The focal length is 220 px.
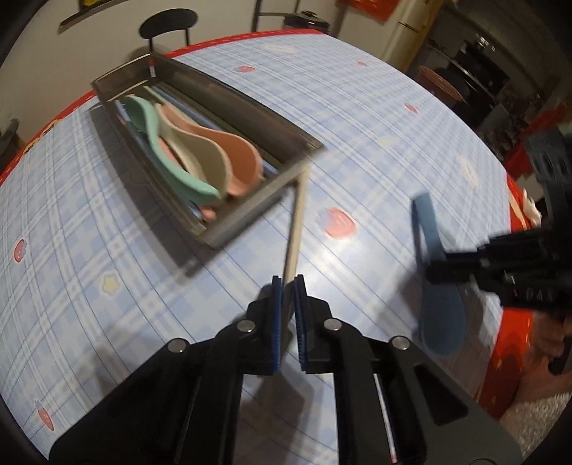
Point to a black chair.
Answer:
[167, 25]

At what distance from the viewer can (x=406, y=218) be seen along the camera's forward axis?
6.88 inches

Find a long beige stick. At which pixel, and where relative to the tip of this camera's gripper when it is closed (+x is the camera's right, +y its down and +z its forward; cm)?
(296, 222), offset (0.7, -4.0, 2.2)

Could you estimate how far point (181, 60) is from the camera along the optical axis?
24.4 centimetres

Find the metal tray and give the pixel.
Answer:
(247, 216)

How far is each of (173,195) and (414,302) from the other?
0.176 m

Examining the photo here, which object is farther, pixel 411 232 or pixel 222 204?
pixel 411 232

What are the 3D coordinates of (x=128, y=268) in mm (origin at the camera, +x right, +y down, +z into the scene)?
(-103, 25, 116)

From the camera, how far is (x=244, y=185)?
0.129 meters

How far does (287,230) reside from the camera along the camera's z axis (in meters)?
0.148

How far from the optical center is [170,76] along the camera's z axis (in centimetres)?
18.7

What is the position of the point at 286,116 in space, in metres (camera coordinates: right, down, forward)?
(0.000, -0.115, 0.204)

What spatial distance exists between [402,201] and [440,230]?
0.172ft

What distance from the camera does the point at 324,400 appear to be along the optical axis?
10.4 cm

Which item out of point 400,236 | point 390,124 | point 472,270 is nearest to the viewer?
point 472,270

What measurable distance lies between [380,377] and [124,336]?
13.9 cm

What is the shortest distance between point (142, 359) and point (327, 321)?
0.111 m

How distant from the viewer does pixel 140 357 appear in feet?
0.309

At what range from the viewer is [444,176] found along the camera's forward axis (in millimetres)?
221

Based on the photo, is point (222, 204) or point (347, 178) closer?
point (222, 204)
